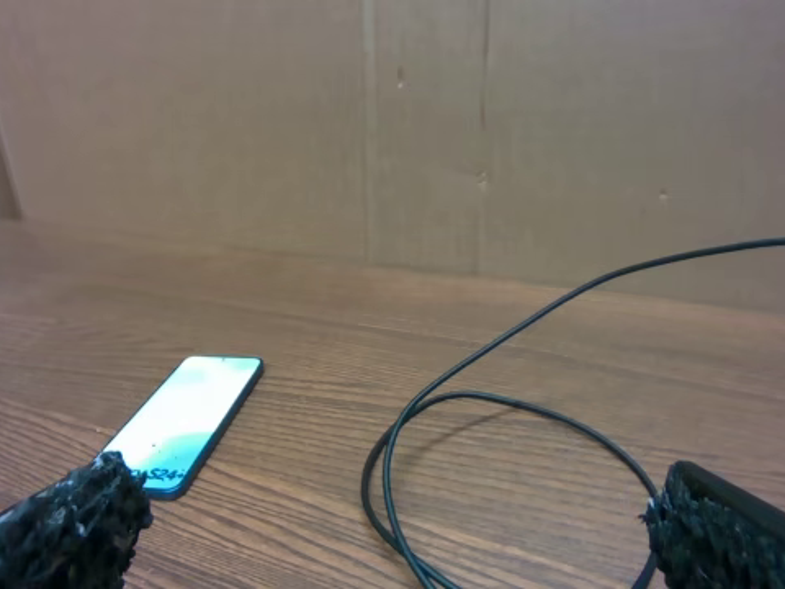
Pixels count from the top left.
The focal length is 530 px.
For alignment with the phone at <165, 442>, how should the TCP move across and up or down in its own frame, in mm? left 173mm and down 183mm
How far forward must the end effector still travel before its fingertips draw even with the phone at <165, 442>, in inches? 8.9in
